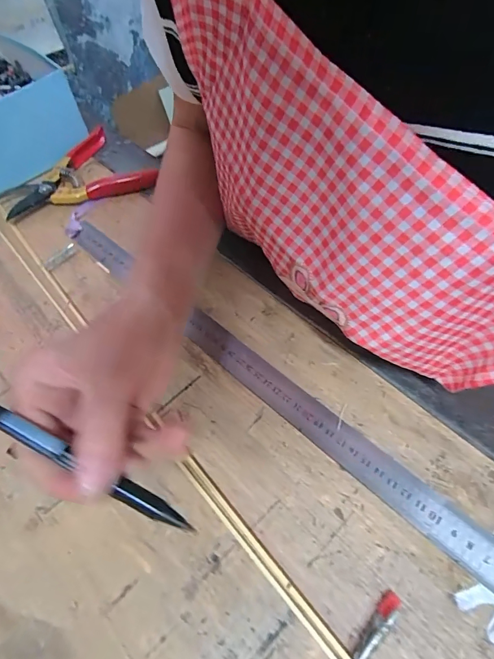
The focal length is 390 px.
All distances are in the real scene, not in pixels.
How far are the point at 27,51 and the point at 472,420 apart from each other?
2.345 ft

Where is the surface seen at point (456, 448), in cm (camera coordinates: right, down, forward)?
(14.6, 8.2, 28.2)

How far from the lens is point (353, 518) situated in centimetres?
25.9

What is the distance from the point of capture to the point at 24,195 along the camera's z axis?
0.45 m

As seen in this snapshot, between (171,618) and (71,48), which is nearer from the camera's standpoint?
(171,618)

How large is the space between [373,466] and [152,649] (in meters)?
0.17

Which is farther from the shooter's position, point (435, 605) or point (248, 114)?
point (435, 605)

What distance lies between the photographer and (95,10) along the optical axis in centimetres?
89.5

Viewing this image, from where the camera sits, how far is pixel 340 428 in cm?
29.0

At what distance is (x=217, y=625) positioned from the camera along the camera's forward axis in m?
0.23

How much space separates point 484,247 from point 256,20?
14.9 cm

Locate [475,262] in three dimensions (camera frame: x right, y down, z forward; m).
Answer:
(0.107, -0.032, 0.185)

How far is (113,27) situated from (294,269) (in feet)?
3.50

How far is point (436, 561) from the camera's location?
24.4 cm

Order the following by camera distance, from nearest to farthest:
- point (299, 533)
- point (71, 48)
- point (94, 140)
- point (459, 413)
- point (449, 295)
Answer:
point (449, 295) → point (299, 533) → point (459, 413) → point (94, 140) → point (71, 48)

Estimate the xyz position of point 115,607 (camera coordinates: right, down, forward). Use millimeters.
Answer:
(-78, 165, 236)

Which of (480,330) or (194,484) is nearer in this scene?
(480,330)

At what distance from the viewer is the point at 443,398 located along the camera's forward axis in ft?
0.97

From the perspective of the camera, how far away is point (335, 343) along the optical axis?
1.091 ft

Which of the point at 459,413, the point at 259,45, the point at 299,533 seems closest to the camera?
the point at 259,45

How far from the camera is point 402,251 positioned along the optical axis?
0.20 meters

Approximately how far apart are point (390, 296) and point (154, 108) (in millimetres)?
1167

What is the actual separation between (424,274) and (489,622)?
0.645 ft
